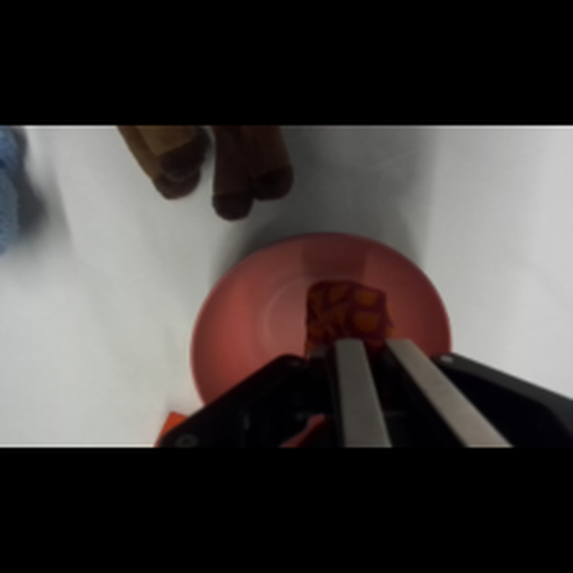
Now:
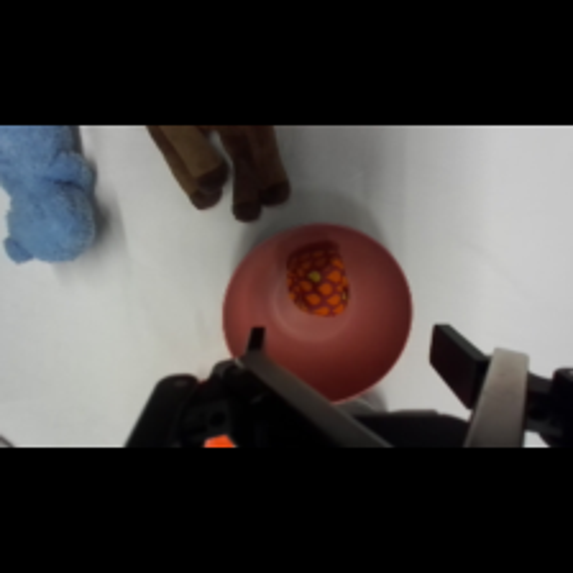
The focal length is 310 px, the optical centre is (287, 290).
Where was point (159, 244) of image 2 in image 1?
[116, 244]
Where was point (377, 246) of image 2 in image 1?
[411, 268]
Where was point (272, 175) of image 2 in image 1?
[268, 157]
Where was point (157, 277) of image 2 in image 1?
[113, 287]
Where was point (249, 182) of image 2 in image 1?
[236, 167]
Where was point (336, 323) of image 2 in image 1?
hidden
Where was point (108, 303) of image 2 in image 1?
[50, 316]
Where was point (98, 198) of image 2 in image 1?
[30, 177]
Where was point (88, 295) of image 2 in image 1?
[22, 306]
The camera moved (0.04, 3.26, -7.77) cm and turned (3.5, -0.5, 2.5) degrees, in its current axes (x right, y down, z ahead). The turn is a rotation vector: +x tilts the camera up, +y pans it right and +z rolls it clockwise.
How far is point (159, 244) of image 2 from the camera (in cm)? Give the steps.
Same point in image 1: (116, 244)
Lens distortion: small
Without the rotation = (116, 244) rotated by (-3.5, 0.5, -2.5) degrees = (119, 271)
Disparity in x = 119 − 159 = -40 px
Pixels from centre = 119 − 287 = -168 px
Depth = (focal length × move right − pixels from centre × move ahead) ÷ disparity = (310 × 0.04 − (-168) × (-7.77)) ÷ (-40) = (12.4 − 1305.36) ÷ (-40) = -1292.96 ÷ (-40) = 32.3 cm
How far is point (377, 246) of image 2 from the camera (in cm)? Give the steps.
Same point in image 1: (411, 268)
Lens distortion: small
Without the rotation = (411, 268) rotated by (-3.5, 0.5, -2.5) degrees = (413, 281)
Disparity in x = 413 − 377 = 36 px
Pixels from centre = 413 − 287 = 126 px
Depth = (focal length × move right − pixels from centre × move ahead) ÷ disparity = (310 × 0.04 − 126 × (-7.77)) ÷ 36 = (12.4 − (-979.02)) ÷ 36 = 991.42 ÷ 36 = 27.5 cm
